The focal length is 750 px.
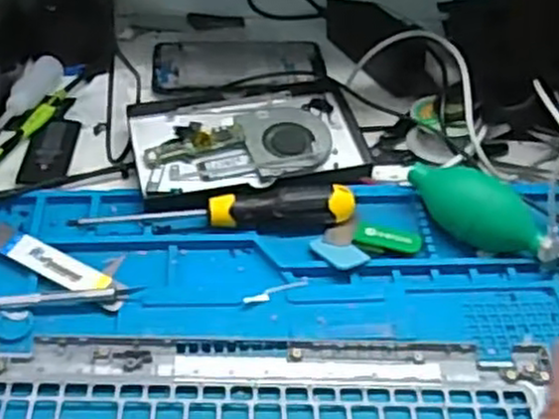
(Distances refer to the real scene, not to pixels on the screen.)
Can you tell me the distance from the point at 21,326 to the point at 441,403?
0.263 m

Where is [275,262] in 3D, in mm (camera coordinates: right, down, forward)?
(-3, 36, 522)

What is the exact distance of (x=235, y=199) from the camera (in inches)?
20.91

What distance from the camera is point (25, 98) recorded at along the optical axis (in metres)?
0.612

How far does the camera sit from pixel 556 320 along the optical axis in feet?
1.671

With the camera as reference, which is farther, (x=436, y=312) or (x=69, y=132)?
(x=69, y=132)

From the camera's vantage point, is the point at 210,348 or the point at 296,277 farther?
the point at 296,277

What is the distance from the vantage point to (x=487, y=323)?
1.653 ft

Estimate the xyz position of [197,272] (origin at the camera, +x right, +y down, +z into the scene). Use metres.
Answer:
(-0.057, 0.043, 0.514)

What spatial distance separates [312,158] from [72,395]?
0.806 ft

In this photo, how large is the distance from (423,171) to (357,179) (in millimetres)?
55

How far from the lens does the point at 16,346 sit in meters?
0.463

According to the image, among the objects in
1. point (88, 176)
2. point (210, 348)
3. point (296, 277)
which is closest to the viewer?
point (210, 348)

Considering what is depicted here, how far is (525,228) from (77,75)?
0.394 meters

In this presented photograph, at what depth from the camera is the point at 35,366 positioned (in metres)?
0.454

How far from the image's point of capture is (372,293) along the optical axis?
1.659ft

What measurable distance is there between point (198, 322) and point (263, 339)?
0.045 m

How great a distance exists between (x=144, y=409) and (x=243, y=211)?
0.506 feet

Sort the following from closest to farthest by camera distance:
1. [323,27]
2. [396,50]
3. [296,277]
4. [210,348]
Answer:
[210,348]
[296,277]
[396,50]
[323,27]

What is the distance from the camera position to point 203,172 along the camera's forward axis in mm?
566

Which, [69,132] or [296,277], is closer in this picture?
[296,277]

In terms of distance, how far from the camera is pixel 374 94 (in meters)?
0.671

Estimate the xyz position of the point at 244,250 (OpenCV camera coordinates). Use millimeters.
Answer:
(-25, 29, 534)
